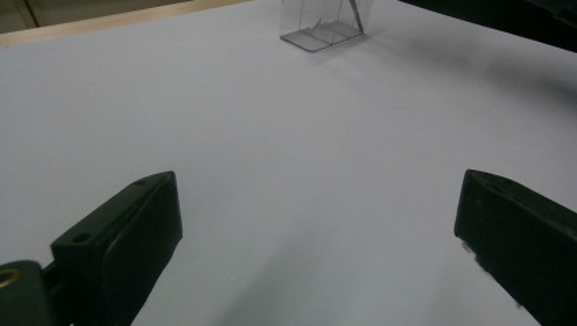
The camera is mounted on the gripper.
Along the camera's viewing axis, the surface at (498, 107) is 32 cm out.
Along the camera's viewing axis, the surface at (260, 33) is 39 cm out.
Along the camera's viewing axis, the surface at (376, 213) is 19 cm out.
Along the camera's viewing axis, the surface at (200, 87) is 28 cm out.
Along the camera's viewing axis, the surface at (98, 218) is 6 cm out.
